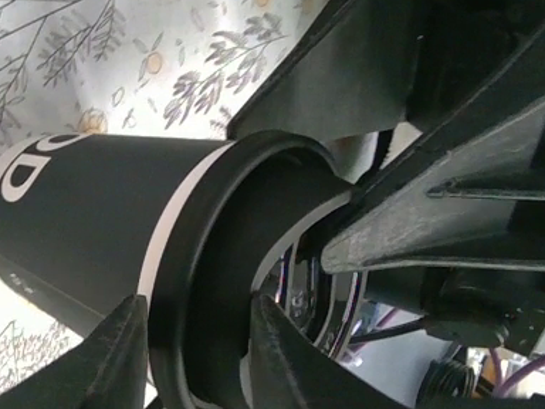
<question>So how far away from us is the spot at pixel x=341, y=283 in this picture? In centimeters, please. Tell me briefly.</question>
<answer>Estimated at 17.7 centimeters.</answer>
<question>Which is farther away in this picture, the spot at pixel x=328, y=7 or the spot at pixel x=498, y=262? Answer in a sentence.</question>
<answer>The spot at pixel x=328, y=7 is more distant.</answer>
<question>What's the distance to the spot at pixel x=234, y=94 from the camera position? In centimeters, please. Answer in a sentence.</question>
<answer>Its depth is about 32.6 centimeters.</answer>
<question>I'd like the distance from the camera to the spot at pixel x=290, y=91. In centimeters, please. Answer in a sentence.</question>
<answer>The depth is 21.1 centimeters.</answer>
